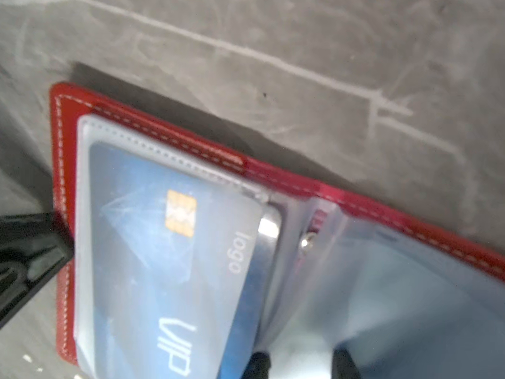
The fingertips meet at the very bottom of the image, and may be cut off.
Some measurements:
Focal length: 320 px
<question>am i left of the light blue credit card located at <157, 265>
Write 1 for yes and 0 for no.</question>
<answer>0</answer>
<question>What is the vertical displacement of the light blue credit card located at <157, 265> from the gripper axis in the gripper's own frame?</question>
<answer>up: 1 inch</answer>
